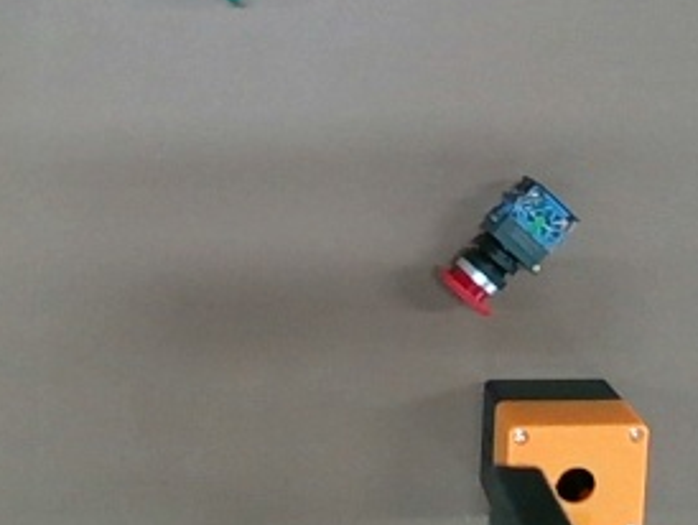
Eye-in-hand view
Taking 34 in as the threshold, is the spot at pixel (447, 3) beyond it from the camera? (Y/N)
N

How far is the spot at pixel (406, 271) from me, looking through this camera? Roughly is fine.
Roughly 23 in

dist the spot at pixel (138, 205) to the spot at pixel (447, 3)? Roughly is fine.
Roughly 8 in

